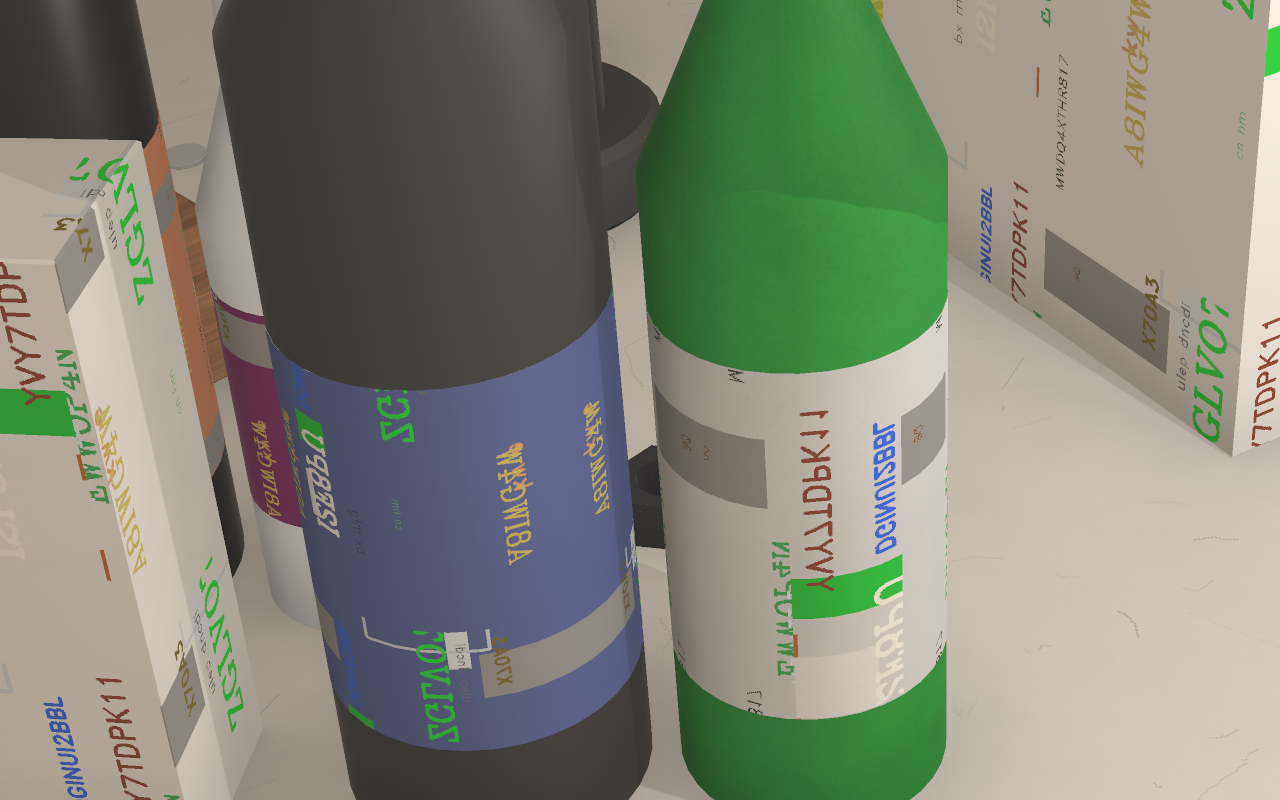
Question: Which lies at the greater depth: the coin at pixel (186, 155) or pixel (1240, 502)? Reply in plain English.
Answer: The coin at pixel (186, 155) is deeper.

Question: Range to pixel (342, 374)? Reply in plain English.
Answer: Maybe 22.8 inches.

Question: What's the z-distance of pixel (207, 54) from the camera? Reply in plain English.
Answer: About 43.1 inches from the camera.

